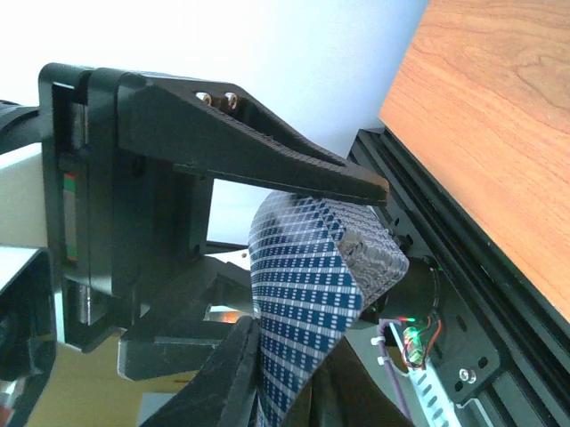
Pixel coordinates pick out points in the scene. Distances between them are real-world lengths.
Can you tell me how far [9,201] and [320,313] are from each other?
87mm

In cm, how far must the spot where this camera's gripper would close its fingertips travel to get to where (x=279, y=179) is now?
4.4

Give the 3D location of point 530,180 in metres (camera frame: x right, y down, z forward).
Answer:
(0.185, -0.025, 0.260)

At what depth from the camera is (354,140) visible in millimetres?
574

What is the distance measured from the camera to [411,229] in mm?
389

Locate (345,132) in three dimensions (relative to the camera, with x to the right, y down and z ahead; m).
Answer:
(0.096, -0.129, 0.564)

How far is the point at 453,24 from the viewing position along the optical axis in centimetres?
37.3

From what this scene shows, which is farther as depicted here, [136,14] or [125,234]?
[136,14]

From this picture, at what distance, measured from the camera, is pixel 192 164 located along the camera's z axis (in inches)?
3.75

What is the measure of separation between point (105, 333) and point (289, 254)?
0.087 m

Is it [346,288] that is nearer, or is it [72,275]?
[346,288]

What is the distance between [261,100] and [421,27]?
231mm

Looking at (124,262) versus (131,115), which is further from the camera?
(124,262)

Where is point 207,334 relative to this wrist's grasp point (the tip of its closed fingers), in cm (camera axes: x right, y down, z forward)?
(-2.8, 0.9, 2.8)

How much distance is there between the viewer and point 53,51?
44.0cm

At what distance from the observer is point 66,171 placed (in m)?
0.100

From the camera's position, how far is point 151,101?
89 millimetres

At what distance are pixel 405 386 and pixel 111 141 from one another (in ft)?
1.251

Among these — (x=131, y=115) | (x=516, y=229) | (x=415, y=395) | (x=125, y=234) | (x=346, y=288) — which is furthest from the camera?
(x=415, y=395)

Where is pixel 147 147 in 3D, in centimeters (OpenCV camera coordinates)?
(-3.7, -1.8, 9.3)

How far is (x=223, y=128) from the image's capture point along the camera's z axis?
0.306 feet

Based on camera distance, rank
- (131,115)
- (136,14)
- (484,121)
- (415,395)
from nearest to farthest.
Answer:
(131,115) < (484,121) < (415,395) < (136,14)

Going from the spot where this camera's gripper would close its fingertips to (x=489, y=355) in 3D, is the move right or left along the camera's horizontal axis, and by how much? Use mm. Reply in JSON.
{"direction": "right", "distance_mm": 157}

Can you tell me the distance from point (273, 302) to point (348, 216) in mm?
29

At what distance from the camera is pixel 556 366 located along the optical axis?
241mm

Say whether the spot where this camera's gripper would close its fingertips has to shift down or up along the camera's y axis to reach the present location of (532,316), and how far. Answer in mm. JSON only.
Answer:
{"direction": "down", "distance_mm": 46}

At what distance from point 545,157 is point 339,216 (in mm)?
243
